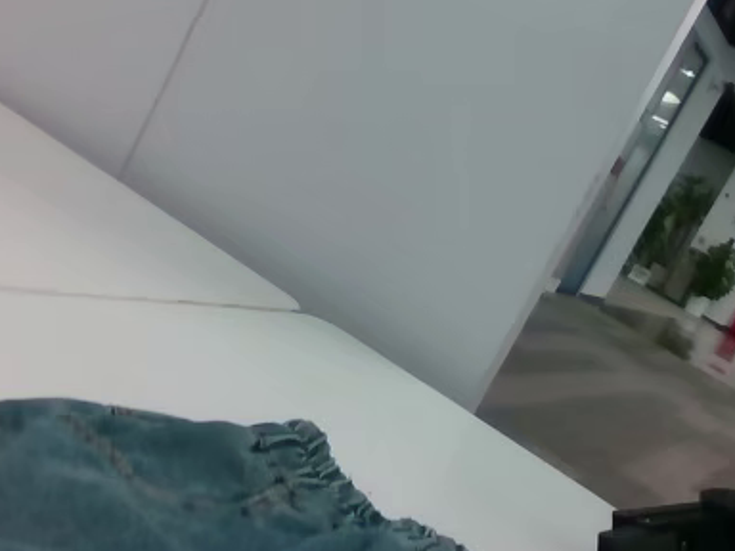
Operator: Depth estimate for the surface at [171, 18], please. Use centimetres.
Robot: Roughly 106.8 cm.
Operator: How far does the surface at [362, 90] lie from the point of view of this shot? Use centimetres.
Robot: Roughly 99.4 cm.
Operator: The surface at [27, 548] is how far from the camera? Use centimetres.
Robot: Roughly 38.1 cm.
